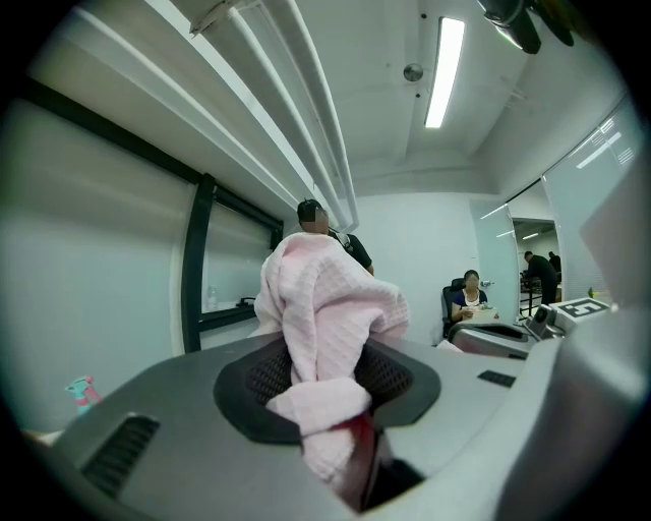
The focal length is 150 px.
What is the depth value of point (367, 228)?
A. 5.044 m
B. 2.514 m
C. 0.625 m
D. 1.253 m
B
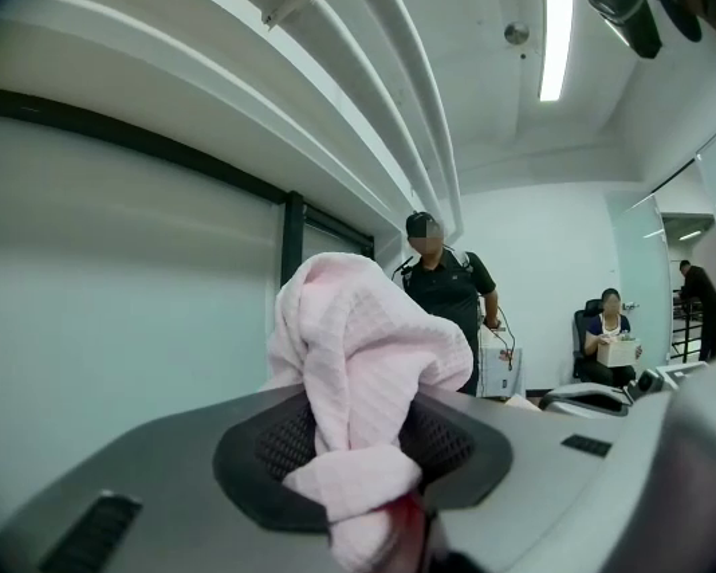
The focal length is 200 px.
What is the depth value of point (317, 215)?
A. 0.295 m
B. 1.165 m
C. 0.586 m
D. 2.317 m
B
